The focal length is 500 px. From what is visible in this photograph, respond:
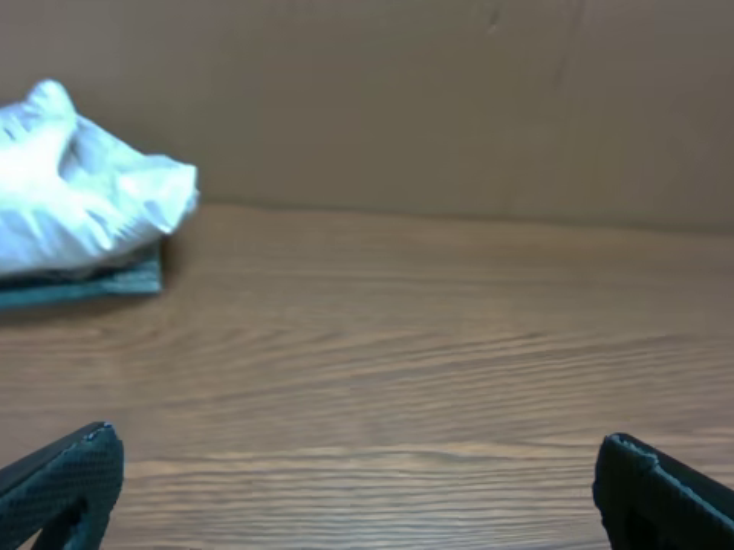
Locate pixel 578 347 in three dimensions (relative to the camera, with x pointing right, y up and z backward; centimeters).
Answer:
(19.1, -6.5, -44.7)

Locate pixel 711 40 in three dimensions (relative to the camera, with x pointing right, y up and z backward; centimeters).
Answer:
(41.5, 28.2, -59.5)

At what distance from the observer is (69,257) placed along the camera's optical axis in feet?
1.127

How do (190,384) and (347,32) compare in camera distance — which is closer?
(190,384)

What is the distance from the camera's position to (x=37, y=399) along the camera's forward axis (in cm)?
30.6

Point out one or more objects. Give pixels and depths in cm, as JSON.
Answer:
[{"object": "grey-green cloth", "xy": [72, 283], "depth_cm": 38.5}, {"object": "brown wall", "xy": [485, 92], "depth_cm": 58.0}]

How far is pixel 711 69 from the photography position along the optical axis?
2.031ft

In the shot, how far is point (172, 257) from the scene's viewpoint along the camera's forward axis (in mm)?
475

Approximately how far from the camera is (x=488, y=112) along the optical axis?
0.595 m

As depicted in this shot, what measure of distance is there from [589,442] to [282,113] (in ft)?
1.441

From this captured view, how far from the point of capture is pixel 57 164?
35.1cm

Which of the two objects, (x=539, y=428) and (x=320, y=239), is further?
(x=320, y=239)

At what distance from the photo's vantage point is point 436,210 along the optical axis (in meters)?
0.663

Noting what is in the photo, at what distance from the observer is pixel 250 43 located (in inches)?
19.87

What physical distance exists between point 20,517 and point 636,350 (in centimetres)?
49.3

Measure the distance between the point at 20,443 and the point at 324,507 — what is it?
0.176 metres

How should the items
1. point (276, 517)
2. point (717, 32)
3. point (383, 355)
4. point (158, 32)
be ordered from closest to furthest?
point (276, 517), point (383, 355), point (158, 32), point (717, 32)

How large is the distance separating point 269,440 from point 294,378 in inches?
2.32
